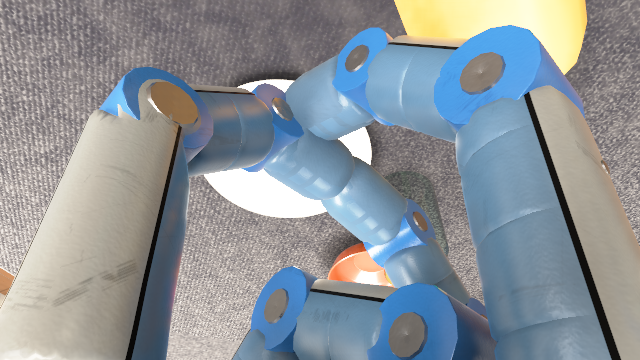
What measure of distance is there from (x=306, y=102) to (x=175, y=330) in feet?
3.47

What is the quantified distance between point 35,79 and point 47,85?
1.5 cm

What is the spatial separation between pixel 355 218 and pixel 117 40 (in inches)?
21.07

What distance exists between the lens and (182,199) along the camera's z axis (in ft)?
0.22

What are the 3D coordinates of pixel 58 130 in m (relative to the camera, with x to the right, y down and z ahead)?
(-0.385, -0.073, 0.645)

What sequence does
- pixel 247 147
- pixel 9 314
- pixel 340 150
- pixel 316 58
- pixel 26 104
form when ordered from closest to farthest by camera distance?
pixel 9 314 → pixel 247 147 → pixel 340 150 → pixel 316 58 → pixel 26 104

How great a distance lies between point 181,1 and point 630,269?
552 mm

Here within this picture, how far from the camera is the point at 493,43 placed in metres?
0.07

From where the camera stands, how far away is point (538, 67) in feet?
0.20

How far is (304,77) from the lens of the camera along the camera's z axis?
4.24 inches

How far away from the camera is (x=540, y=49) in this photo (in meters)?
0.06

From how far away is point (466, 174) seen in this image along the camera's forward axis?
6.4 centimetres

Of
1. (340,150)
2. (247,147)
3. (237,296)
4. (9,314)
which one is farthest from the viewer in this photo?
(237,296)

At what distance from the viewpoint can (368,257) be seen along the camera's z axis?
0.82 m

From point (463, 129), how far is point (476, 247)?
0.058 feet

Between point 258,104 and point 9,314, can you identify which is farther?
point 258,104

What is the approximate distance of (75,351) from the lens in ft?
0.15

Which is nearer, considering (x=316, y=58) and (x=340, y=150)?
(x=340, y=150)

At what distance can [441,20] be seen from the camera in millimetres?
134

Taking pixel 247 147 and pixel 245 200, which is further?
pixel 245 200

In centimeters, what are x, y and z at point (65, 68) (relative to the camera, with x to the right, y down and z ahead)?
(-33.5, -14.7, 57.6)

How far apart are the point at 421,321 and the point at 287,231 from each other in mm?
733

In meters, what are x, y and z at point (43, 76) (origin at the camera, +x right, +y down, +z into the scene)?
(-0.369, -0.138, 0.585)
